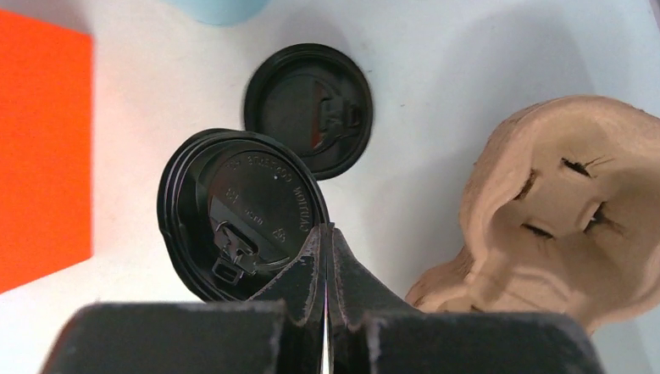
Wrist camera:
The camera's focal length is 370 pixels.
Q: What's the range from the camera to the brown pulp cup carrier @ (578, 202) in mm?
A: 217
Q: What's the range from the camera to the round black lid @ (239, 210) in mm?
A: 177
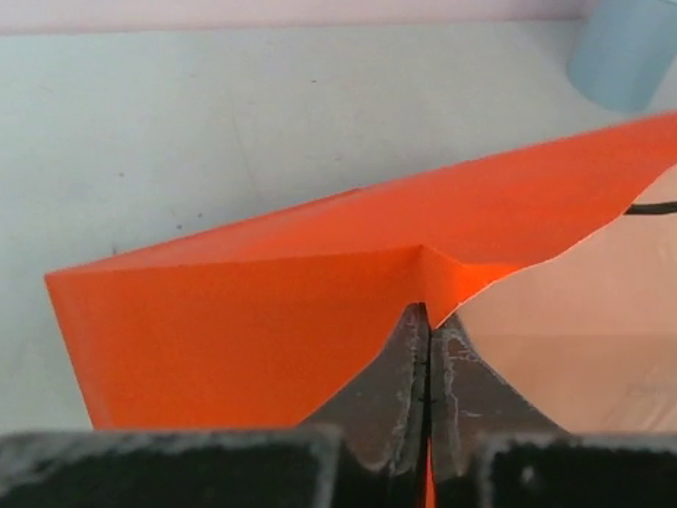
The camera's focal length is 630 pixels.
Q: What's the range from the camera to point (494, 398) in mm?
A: 87
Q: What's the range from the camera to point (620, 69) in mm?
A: 632
